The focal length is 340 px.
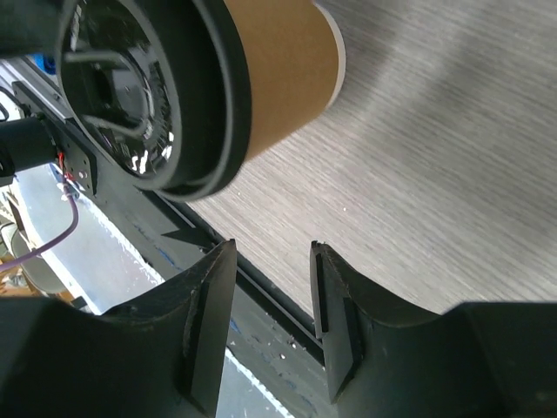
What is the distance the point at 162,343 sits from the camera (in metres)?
0.058

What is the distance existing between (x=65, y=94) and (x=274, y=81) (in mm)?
81

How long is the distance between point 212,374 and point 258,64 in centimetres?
9.8

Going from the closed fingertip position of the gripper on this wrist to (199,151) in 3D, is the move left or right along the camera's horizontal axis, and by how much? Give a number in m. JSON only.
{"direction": "left", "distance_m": 0.023}

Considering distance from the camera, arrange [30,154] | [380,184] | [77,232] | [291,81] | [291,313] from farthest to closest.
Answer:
[77,232]
[30,154]
[291,313]
[380,184]
[291,81]

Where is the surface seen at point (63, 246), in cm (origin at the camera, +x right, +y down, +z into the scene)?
(-45.1, 7.8, 70.2)

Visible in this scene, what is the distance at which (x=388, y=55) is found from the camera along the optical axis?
0.157 meters

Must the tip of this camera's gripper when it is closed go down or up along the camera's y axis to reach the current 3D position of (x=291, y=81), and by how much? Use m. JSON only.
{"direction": "up", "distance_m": 0.066}

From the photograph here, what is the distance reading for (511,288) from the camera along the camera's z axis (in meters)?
0.164

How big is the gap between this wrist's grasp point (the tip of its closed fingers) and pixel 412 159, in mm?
83

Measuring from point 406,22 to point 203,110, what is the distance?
10.3 centimetres

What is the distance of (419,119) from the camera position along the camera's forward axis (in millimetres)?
160

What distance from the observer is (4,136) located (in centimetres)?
40.8

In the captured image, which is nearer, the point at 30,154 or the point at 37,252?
the point at 37,252

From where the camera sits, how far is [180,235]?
350mm

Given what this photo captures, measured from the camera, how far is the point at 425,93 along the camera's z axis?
0.153 meters

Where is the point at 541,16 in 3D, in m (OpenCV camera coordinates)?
(0.093, -0.068, 0.120)

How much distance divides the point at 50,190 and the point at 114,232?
0.748 feet

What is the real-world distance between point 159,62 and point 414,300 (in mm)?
184

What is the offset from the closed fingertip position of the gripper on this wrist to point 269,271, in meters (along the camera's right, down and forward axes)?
(-0.006, 0.034, 0.135)

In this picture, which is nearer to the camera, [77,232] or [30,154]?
[30,154]

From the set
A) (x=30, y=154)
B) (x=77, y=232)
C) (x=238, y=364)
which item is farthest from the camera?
(x=77, y=232)

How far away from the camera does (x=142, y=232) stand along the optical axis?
413 millimetres

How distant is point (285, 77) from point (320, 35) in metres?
0.037

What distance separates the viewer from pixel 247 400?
1.363 feet

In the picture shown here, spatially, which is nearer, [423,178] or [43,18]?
[43,18]

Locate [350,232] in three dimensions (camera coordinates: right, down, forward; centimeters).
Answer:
(4.4, 1.5, 21.4)
